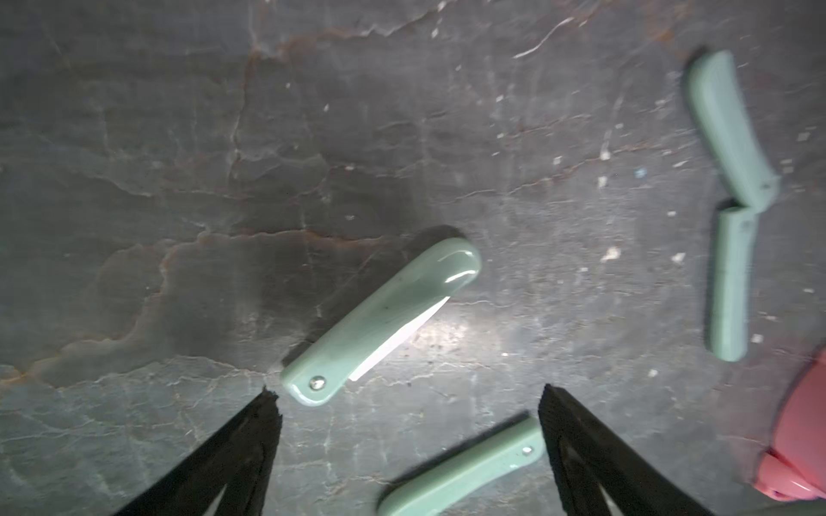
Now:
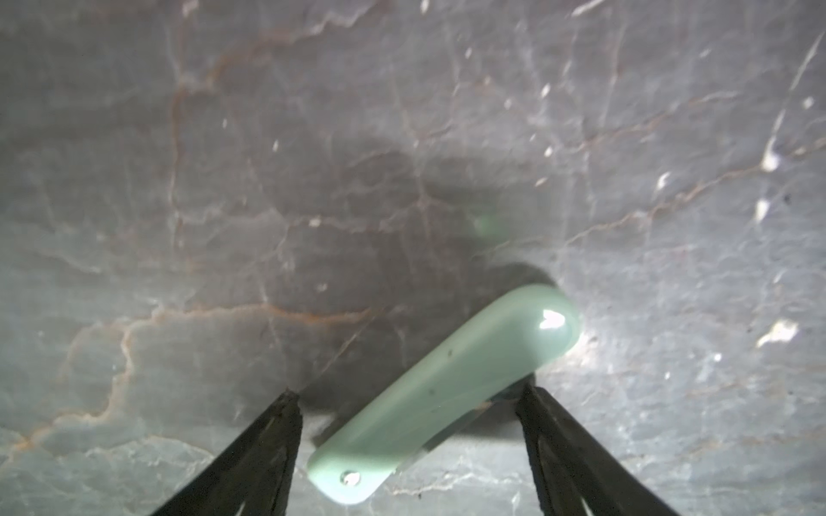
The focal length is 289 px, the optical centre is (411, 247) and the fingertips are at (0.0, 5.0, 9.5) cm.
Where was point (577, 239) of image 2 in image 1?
[514, 192]
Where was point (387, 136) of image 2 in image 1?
[405, 112]
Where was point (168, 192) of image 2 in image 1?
[231, 132]
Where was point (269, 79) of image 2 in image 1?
[326, 59]
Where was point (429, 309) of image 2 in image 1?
[424, 236]
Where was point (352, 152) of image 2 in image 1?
[381, 120]
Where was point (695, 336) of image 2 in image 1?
[573, 256]
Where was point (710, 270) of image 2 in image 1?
[580, 215]
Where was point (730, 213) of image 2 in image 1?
[588, 182]
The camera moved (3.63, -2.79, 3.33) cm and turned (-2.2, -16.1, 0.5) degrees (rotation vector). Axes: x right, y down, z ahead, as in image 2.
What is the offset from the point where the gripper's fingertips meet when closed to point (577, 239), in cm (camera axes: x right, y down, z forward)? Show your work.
In image 1: (514, 192)
Lens distortion: small
Without the rotation = (514, 192) rotated by (2.2, 16.1, -0.5) degrees = (620, 169)
Disparity in y = 169 - 239 = -70 px
Pixels from centre = 169 - 247 = -78 px
Depth = (focal length * move down - pixels from centre * move ahead) / disparity = (289 * (-2.79) - (-78) * 3.33) / (-70) = (-806.31 - (-259.74)) / (-70) = -546.57 / (-70) = 7.8 cm
Right of the camera = (x - centre x) * depth / focal length = (577 - 411) * 7.8 / 289 = 4.5 cm
Down from the camera = (y - centre y) * depth / focal length = (239 - 247) * 7.8 / 289 = -0.2 cm
Offset = (right, down, depth) - fingertips = (4.5, -0.2, 7.8) - (0.0, 5.0, 9.5) = (4.5, -5.2, -1.7) cm
Between the fingers? no
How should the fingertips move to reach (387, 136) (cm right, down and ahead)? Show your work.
In image 1: (405, 112)
Lens distortion: small
Without the rotation = (405, 112) rotated by (2.2, 16.1, -0.5) degrees = (487, 93)
Disparity in x = 487 - 387 = 100 px
Pixels from centre = 487 - 411 = 76 px
Depth = (focal length * move right - pixels from centre * move ahead) / disparity = (289 * 3.63 - 76 * 3.33) / 100 = (1049.07 - 253.08) / 100 = 795.99 / 100 = 8.0 cm
Right of the camera ≈ -0.7 cm
Down from the camera ≈ -2.8 cm
Offset = (right, down, depth) - fingertips = (-0.7, -2.8, 8.0) - (0.0, 5.0, 9.5) = (-0.7, -7.8, -1.5) cm
Between the fingers? no
